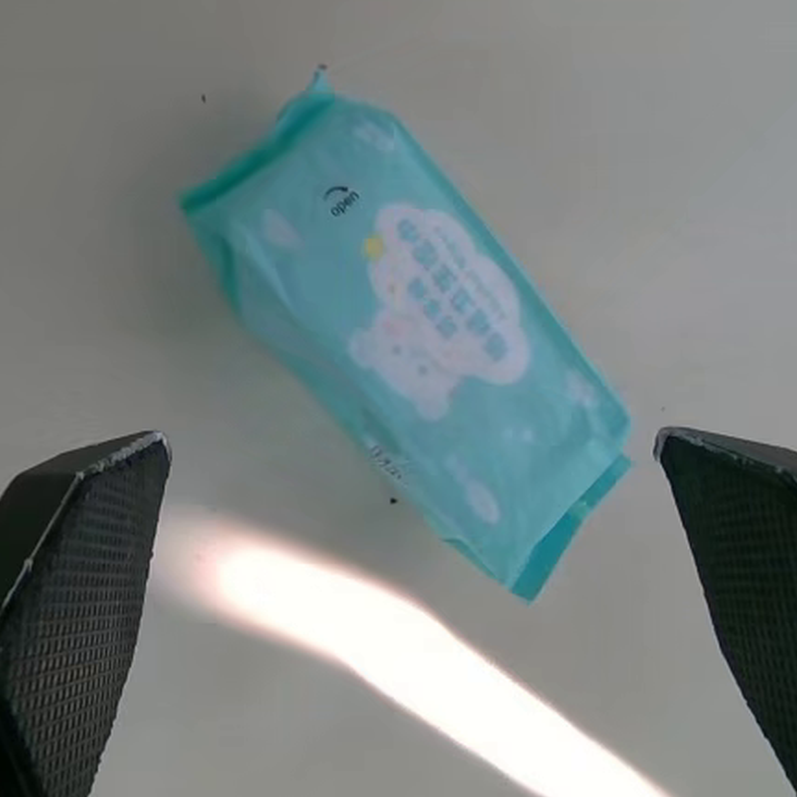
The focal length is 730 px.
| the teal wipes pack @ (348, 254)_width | 0.05 meters |
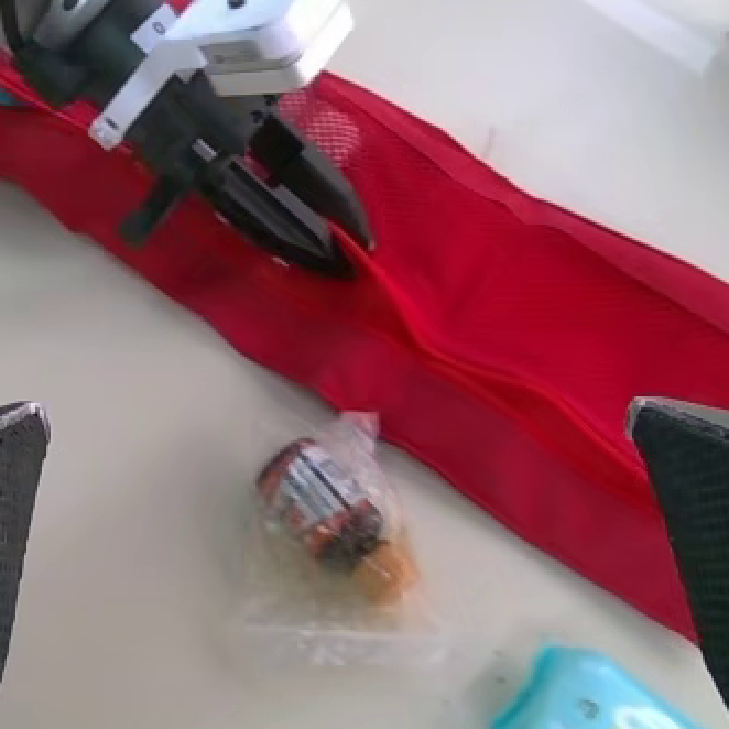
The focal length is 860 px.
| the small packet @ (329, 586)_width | 0.06 meters |
